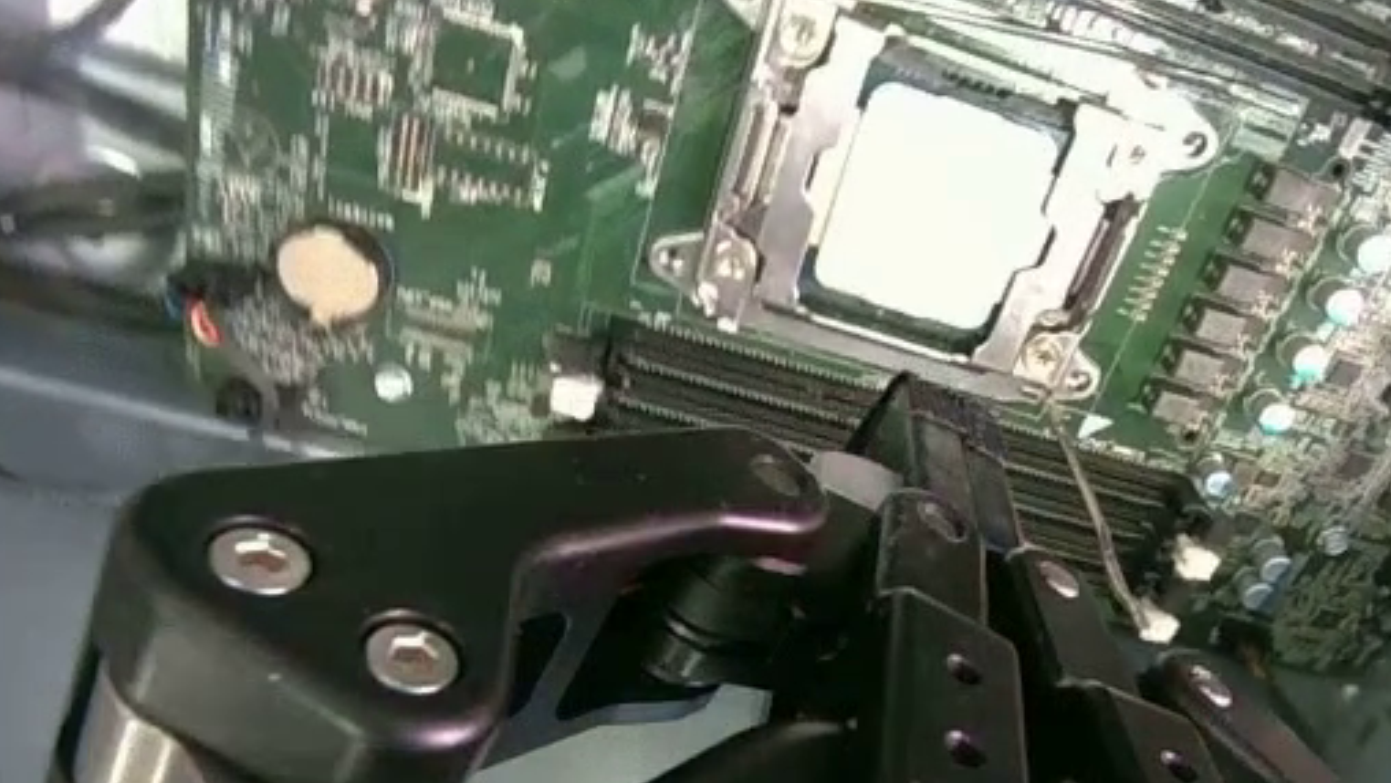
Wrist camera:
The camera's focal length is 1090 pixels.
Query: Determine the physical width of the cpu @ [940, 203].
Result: about 4.5 centimeters
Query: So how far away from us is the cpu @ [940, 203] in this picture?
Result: about 21.8 centimeters
